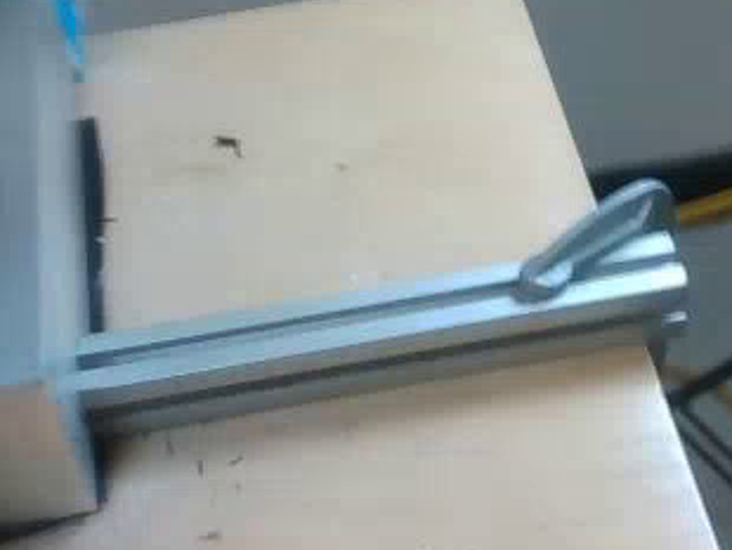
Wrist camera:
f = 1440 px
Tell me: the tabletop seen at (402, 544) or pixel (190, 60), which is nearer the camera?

the tabletop seen at (402, 544)

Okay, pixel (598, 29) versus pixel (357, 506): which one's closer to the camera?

pixel (357, 506)

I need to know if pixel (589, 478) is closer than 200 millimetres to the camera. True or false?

false

